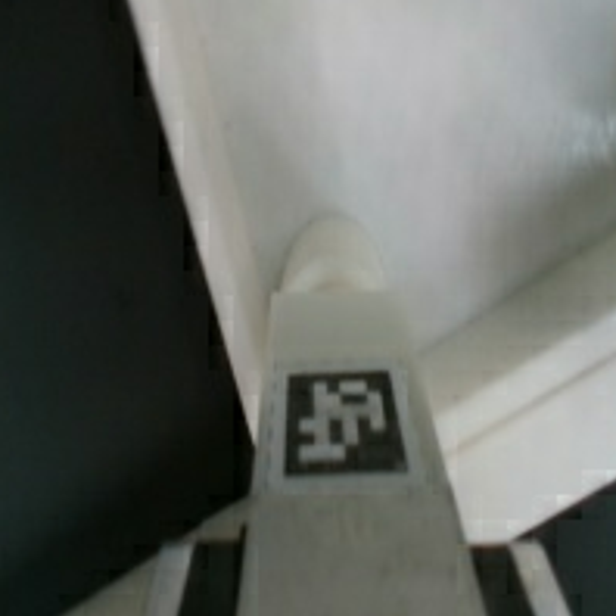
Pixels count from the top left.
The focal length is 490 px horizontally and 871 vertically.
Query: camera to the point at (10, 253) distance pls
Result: I'd estimate 158 mm.
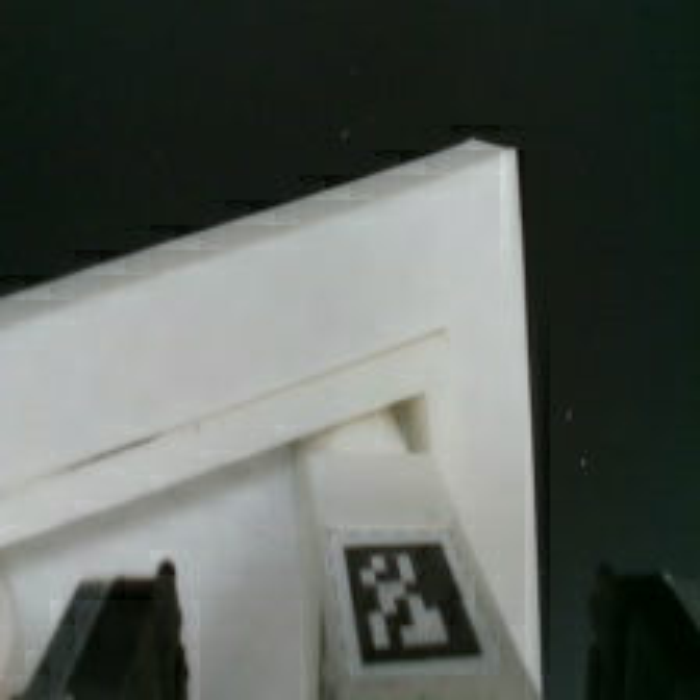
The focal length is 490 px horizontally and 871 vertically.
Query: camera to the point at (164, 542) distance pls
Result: I'd estimate 146 mm.
